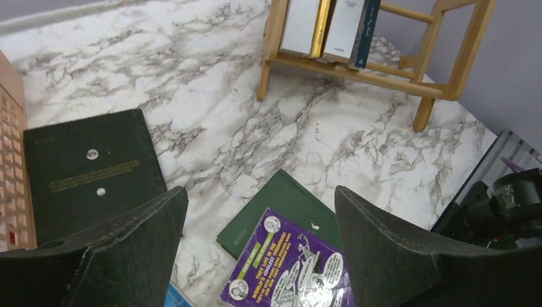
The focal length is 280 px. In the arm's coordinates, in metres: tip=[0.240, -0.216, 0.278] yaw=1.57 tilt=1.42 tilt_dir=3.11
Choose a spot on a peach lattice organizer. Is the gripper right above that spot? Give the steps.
Peach lattice organizer: pixel (17, 230)
Going straight down, the gripper lands at: (219, 270)
Gap right in the image ≈ -0.225 m
Gap up in the image ≈ 0.026 m
Image right, in the arm's axes = (cos(yaw), sin(yaw)) = (cos(1.57), sin(1.57)) = (0.001, 1.000)
Image up, in the arm's axes = (-sin(yaw), cos(yaw)) = (-1.000, 0.001)
Move = gap right × image right + gap up × image up = -0.225 × (0.001, 1.000) + 0.026 × (-1.000, 0.001) = (-0.026, -0.225) m
Target = tip + move = (0.240, -0.216) + (-0.026, -0.225) = (0.214, -0.441) m
Length of the move = √((-0.026)² + (-0.225)²) = 0.226 m
Lined up (within 0.02 m)? 0.226 ≥ 0.02, so no
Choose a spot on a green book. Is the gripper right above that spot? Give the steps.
Green book: pixel (283, 196)
Going straight down, the gripper lands at: (219, 270)
Gap right in the image ≈ 0.086 m
Gap up in the image ≈ 0.106 m
Image right, in the arm's axes = (cos(yaw), sin(yaw)) = (cos(1.57), sin(1.57)) = (0.001, 1.000)
Image up, in the arm's axes = (-sin(yaw), cos(yaw)) = (-1.000, 0.001)
Move = gap right × image right + gap up × image up = 0.086 × (0.001, 1.000) + 0.106 × (-1.000, 0.001) = (-0.106, 0.086) m
Target = tip + move = (0.240, -0.216) + (-0.106, 0.086) = (0.134, -0.130) m
Length of the move = √((-0.106)² + 0.086²) = 0.136 m
Lined up (within 0.02 m)? 0.136 ≥ 0.02, so no
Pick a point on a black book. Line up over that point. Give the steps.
Black book: pixel (92, 167)
Going straight down, the gripper lands at: (219, 270)
Gap right in the image ≈ -0.183 m
Gap up in the image ≈ 0.119 m
Image right, in the arm's axes = (cos(yaw), sin(yaw)) = (cos(1.57), sin(1.57)) = (0.001, 1.000)
Image up, in the arm's axes = (-sin(yaw), cos(yaw)) = (-1.000, 0.001)
Move = gap right × image right + gap up × image up = -0.183 × (0.001, 1.000) + 0.119 × (-1.000, 0.001) = (-0.119, -0.183) m
Target = tip + move = (0.240, -0.216) + (-0.119, -0.183) = (0.121, -0.399) m
Length of the move = √((-0.119)² + (-0.183)²) = 0.218 m
Lined up before the move (within 0.02 m)? 0.218 ≥ 0.02, so no
